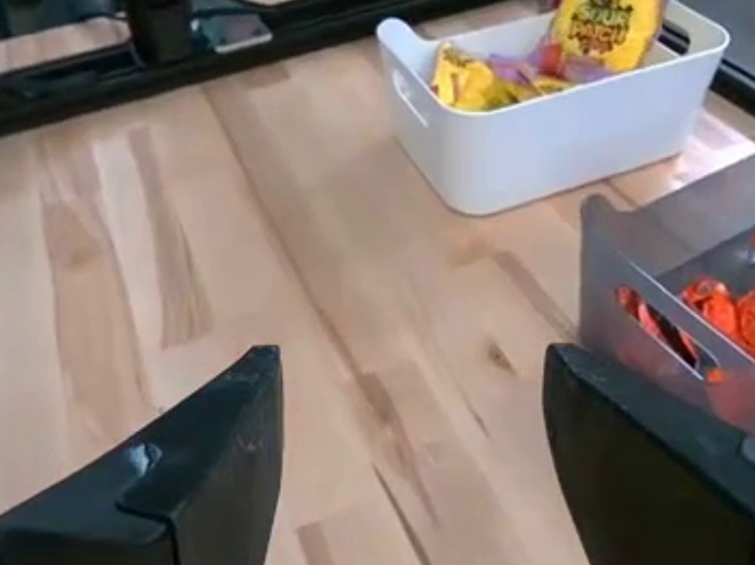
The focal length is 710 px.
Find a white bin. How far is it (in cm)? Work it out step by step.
Pixel: (510, 156)
Endpoints: (397, 120), (702, 99)
Span in the image = √((702 - 397)² + (120 - 99)²) = 306 px
Physical span ≈ 19.3 cm
Distance = focal length × physical span / span in the image = 710 × 19.3 / 306 = 44.8 cm
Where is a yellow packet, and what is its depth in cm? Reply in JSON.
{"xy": [607, 22], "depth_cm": 45.0}
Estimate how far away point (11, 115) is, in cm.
55.8
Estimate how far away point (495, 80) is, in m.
0.489
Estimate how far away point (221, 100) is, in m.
0.576
